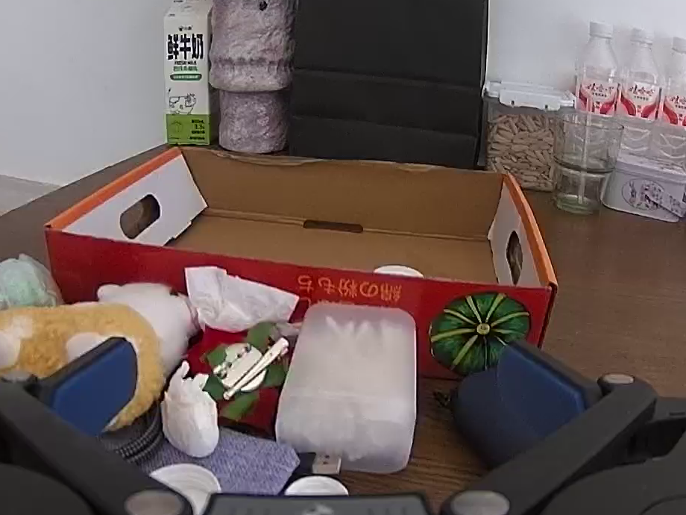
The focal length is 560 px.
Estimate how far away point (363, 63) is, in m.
0.705
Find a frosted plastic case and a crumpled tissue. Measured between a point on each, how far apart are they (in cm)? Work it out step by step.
Frosted plastic case: at (352, 381), depth: about 25.6 cm
Crumpled tissue: at (237, 299), depth: about 30.8 cm
Offset in the image plane: about 6.9 cm
Depth offset = 30.8 - 25.6 = 5.2 cm
Straight-line distance = sqrt(offset in the image plane^2 + depth offset^2) = sqrt(6.9^2 + 5.2^2) = 8.6 cm
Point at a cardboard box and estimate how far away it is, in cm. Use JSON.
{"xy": [312, 225], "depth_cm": 55.2}
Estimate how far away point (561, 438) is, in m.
0.068
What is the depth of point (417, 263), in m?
0.478
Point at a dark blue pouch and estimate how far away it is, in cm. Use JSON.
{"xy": [476, 408], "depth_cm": 26.5}
